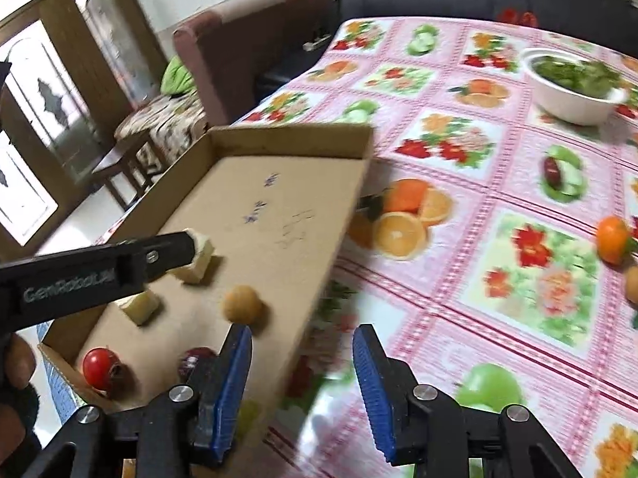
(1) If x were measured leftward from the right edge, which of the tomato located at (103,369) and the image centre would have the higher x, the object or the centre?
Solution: the object
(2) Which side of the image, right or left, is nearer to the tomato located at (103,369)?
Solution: left
